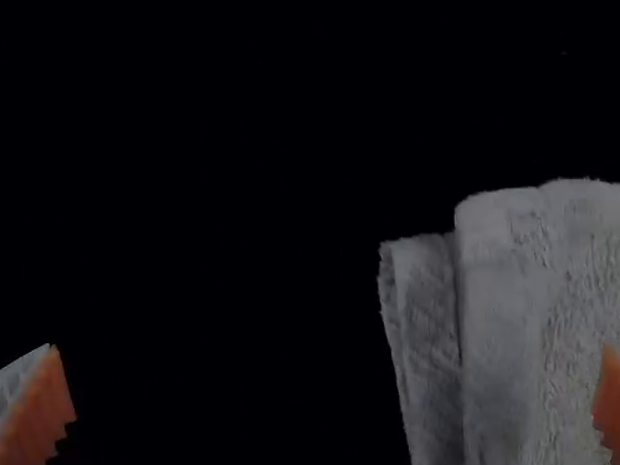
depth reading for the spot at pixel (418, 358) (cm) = 17
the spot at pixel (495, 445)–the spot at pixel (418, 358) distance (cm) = 3
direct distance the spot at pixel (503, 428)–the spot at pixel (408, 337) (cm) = 3
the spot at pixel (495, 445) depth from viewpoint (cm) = 16
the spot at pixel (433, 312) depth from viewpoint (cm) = 17
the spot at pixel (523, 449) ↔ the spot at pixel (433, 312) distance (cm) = 4
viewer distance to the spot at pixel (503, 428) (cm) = 16
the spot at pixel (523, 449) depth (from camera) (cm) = 16
